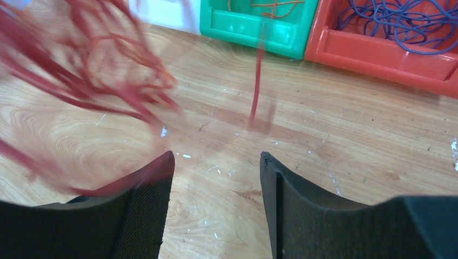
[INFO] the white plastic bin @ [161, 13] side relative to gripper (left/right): left
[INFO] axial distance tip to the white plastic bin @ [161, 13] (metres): 0.21
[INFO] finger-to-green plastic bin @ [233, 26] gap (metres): 0.15
